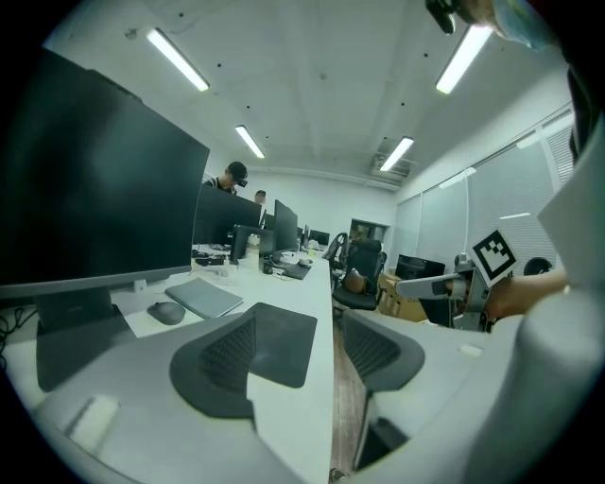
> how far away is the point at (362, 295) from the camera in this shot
The depth is 1.57m.
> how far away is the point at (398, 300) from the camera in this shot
The depth is 1.59m.
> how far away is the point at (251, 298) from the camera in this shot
The depth is 0.48m.
